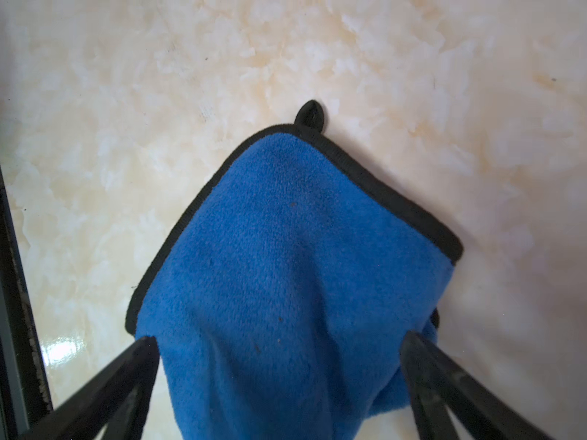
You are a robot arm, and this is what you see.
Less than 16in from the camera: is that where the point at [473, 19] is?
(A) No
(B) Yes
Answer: B
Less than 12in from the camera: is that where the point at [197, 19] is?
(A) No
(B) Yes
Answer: B
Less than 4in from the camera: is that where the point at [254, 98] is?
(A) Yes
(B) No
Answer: B
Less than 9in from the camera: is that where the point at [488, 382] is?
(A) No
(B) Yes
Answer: B
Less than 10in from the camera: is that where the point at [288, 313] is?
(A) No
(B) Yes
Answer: B
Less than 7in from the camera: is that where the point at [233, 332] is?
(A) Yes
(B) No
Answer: A
